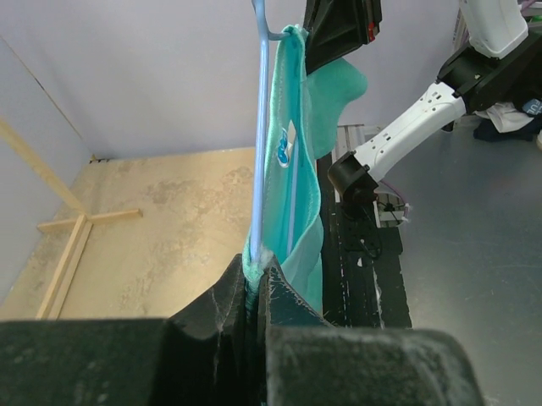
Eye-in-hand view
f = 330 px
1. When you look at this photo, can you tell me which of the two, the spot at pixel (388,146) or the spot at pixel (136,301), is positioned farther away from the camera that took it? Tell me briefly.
Probably the spot at pixel (136,301).
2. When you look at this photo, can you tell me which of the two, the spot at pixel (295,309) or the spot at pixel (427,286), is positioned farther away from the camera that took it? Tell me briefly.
Probably the spot at pixel (427,286).
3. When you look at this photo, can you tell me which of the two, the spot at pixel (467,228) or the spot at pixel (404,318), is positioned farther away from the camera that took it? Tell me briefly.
Probably the spot at pixel (467,228).
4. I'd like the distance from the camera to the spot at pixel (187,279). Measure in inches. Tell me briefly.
Roughly 27 inches.
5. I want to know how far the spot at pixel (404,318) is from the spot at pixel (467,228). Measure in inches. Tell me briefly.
Roughly 9 inches.
